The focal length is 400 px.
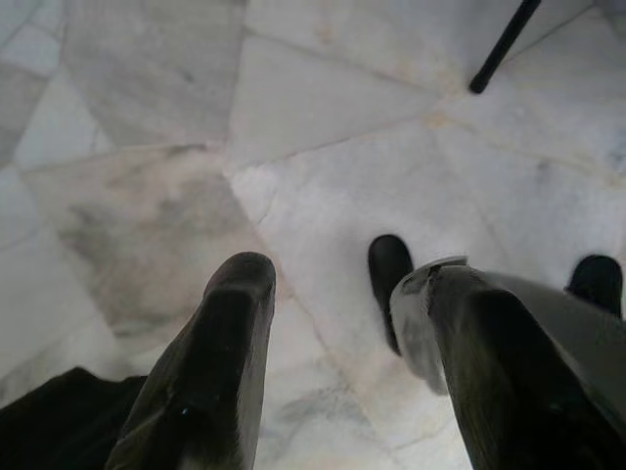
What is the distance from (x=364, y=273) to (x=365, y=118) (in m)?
0.251

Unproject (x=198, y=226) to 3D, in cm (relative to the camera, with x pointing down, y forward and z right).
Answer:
(-1.7, 66.5, -19.9)

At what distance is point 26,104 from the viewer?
68.9 centimetres

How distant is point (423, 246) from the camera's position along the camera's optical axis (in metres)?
0.637

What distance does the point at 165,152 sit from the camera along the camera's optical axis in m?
0.666

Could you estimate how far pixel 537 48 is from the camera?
61.4 cm

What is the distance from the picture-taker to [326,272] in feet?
2.126

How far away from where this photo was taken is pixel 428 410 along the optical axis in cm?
63.5

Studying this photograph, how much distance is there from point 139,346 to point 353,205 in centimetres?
44.0

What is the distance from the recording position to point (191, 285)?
668mm

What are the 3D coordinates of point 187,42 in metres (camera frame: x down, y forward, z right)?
(-0.326, 0.659, -0.217)

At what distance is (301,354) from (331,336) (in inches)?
2.28

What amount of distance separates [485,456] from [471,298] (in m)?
0.029

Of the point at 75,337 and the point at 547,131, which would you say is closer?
the point at 547,131

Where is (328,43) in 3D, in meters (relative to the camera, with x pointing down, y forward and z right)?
(-0.315, 0.641, 0.020)

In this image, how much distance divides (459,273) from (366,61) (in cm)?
61.8

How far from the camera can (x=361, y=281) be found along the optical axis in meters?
0.643

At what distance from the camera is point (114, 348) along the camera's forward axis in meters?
0.686

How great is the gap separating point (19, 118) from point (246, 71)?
16.39 inches
